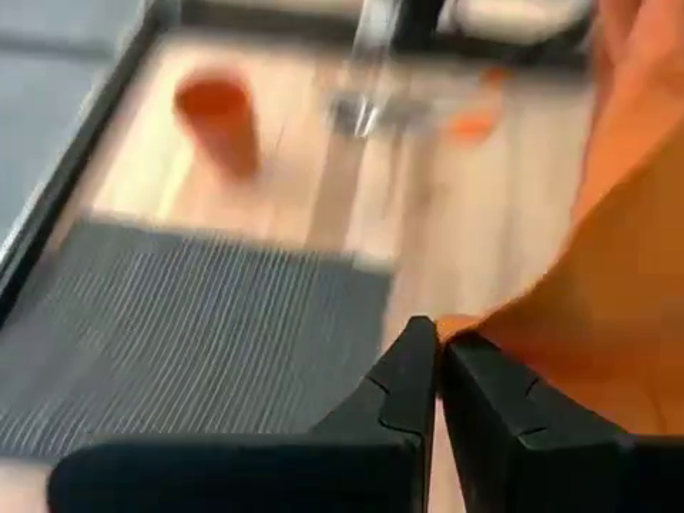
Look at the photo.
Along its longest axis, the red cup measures 9.7 centimetres.
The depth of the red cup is 48.8 centimetres.
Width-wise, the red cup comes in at 6.3 centimetres.
